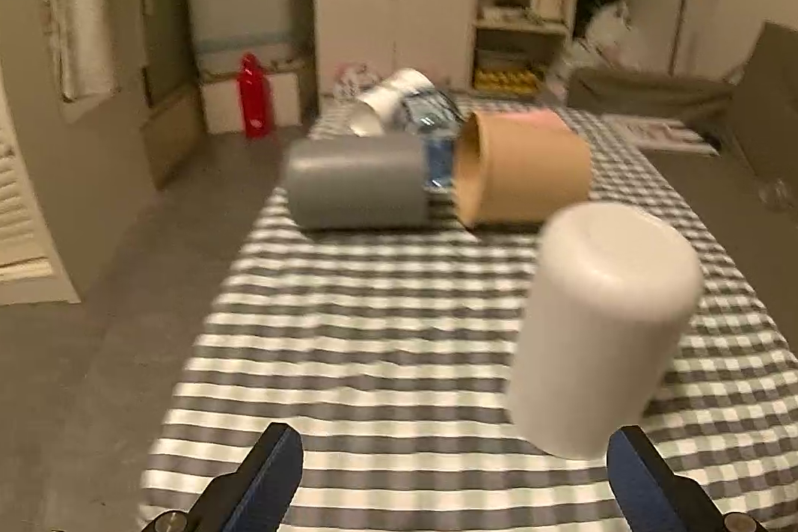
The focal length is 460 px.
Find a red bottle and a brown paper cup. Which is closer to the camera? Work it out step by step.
Red bottle: pixel (252, 81), depth ~ 164.2 cm
Brown paper cup: pixel (517, 172), depth ~ 30.2 cm
Comparison: 30.2 < 164.2
Answer: brown paper cup
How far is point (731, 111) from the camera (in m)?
1.124
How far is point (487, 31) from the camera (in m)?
1.957
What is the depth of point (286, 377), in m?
0.233
